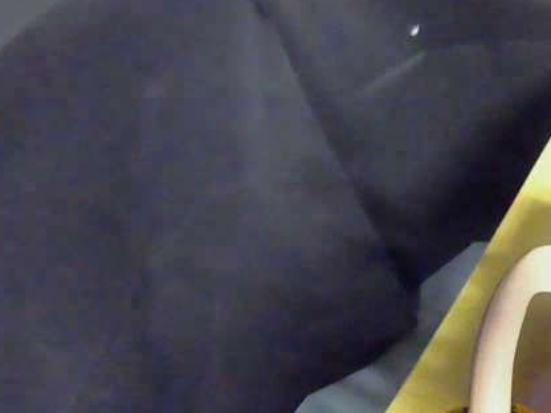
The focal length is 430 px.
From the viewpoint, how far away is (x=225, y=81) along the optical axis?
1.450 feet

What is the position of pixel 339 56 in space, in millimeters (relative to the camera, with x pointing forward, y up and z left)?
(490, 202, -62)

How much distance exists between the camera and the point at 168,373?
0.614m

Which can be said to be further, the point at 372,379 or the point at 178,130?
the point at 372,379

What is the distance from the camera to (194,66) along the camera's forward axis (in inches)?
16.41

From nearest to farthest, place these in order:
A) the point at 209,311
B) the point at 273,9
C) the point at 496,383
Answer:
the point at 496,383, the point at 273,9, the point at 209,311

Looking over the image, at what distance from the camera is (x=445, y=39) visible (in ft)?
1.683

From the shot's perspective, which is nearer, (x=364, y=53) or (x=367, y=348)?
(x=364, y=53)

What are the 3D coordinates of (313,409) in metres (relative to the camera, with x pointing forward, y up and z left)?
(0.995, -0.572, -0.043)

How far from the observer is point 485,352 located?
113 millimetres

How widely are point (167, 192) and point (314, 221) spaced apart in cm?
21.4

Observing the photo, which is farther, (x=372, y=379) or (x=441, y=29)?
(x=372, y=379)

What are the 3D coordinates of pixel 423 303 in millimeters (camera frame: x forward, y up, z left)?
(1078, -299, -385)

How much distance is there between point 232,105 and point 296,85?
0.255 feet

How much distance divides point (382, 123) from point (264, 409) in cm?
71.3

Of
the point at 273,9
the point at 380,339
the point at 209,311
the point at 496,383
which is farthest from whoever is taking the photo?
the point at 380,339

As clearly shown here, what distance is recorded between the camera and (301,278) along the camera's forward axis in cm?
64.4

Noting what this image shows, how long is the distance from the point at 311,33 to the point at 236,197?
0.226 meters

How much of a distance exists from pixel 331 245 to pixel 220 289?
179mm

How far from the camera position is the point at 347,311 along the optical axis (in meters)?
0.761

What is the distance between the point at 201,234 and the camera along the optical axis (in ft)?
1.737

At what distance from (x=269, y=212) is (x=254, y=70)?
196 millimetres

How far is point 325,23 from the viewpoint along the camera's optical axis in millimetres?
453
